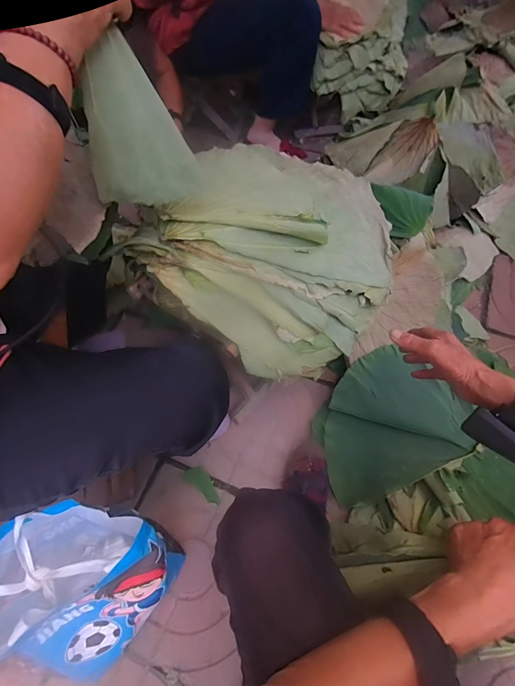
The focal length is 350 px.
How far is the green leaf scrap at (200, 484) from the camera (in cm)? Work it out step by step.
Endpoints: (186, 469), (219, 502)
Physical span ≈ 10.2 cm
Span in the image = √((219 − 186)² + (502 − 469)²) = 47 px
Distance from the camera = focal length × physical span / span in the image = 350 × 10.2 / 47 = 76.0 cm
